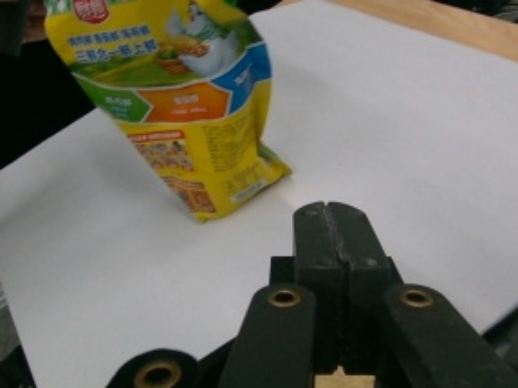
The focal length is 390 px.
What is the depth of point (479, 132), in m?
0.341
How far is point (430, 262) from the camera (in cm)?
28.2
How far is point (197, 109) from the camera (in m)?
0.271
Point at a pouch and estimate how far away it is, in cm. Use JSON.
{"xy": [175, 100], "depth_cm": 26.7}
